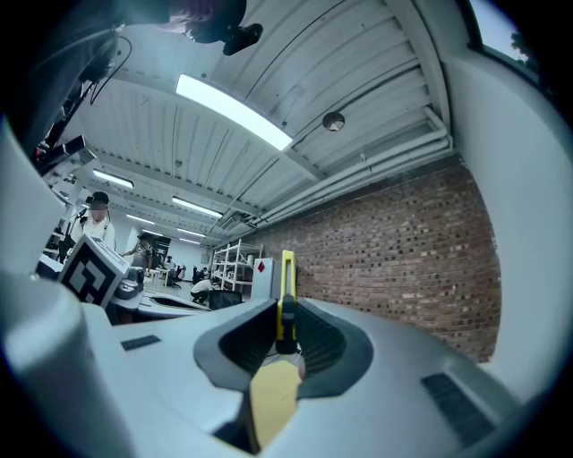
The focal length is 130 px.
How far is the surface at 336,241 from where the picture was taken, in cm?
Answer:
roughly 182.9 cm
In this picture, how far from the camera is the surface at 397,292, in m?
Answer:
roughly 1.080 m
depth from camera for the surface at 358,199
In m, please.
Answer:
roughly 1.719 m
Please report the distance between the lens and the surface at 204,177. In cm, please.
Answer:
roughly 218.7 cm
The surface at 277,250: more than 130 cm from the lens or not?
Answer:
yes
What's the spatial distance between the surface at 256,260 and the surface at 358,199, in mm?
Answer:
roughly 1787 mm
